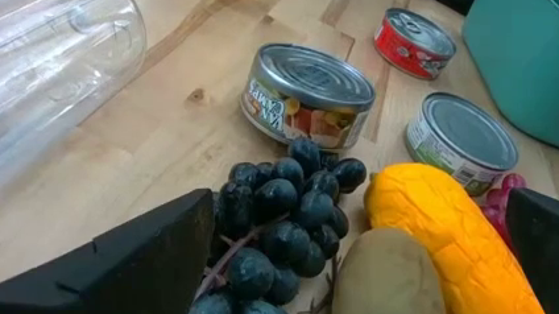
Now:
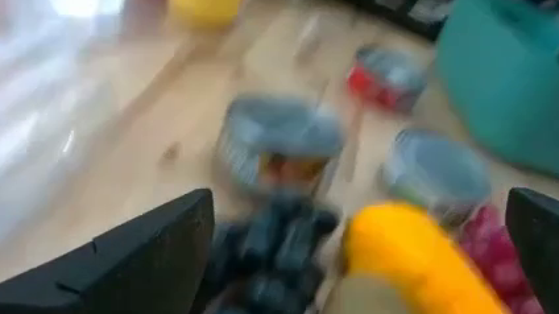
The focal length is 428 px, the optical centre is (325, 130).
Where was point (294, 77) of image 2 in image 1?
[322, 32]
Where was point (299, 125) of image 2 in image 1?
[329, 78]
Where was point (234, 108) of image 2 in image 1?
[261, 57]
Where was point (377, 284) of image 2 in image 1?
[402, 239]
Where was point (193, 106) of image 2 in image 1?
[219, 52]
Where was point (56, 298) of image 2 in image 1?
on the gripper
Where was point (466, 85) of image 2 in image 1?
[496, 55]
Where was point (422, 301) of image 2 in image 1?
[445, 260]
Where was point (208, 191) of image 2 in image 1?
on the gripper
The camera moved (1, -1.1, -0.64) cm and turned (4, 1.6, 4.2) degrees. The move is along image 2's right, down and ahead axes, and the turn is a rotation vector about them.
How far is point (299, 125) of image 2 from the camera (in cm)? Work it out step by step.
Same point in image 1: (329, 78)
Lens distortion: small
Without the rotation = (329, 78) rotated by (-4, -1.6, -4.2) degrees = (314, 108)
Shift in y = 108 - 125 = -17 px
Pixels from centre = 108 - 130 = -22 px
Depth = (focal length * move down - pixels from centre * move ahead) / shift = (428 * (-1.1) - (-22) * (-0.64)) / (-17) = (-470.8 - 14.08) / (-17) = -484.88 / (-17) = 28.5 cm
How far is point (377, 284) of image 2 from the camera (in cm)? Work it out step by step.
Same point in image 1: (402, 239)
Lens distortion: small
Without the rotation = (402, 239) rotated by (-4, -1.6, -4.2) degrees = (400, 265)
Shift in x = 400 - 377 = 23 px
Pixels from centre = 400 - 325 = 75 px
Depth = (focal length * move right - pixels from centre * move ahead) / shift = (428 * 1 - 75 * (-0.64)) / 23 = (428 - (-48)) / 23 = 476 / 23 = 20.7 cm
